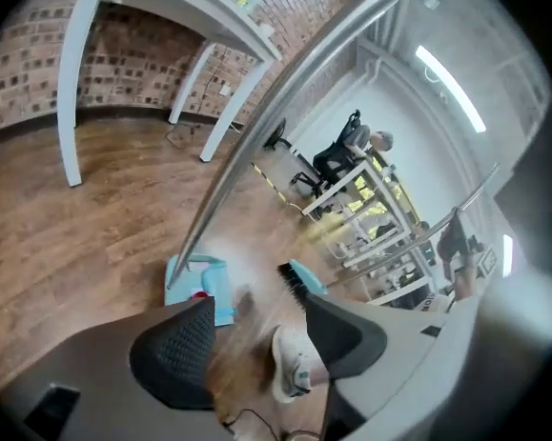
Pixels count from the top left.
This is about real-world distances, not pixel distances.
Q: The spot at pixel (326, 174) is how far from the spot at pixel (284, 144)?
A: around 180.6cm
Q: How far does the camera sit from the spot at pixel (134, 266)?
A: around 31.7cm
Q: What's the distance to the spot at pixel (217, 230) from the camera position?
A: around 63.8cm
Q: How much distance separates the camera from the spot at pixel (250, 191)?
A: around 101.6cm
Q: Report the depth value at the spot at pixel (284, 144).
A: around 300.1cm
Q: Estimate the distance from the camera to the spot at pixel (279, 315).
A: around 61.0cm
